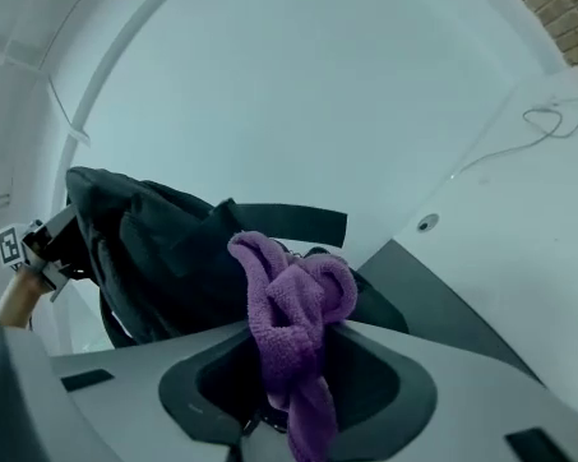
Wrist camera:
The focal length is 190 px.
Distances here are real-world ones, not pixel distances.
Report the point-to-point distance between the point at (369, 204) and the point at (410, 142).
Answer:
22.9 centimetres
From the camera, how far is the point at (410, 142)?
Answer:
48.0 centimetres
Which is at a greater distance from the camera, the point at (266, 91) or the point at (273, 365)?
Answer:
the point at (266, 91)
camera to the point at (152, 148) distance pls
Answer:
60.8 centimetres
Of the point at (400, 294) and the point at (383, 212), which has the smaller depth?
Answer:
the point at (400, 294)
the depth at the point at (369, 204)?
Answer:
54.9 centimetres
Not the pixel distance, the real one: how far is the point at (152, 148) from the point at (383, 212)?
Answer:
84.3 centimetres
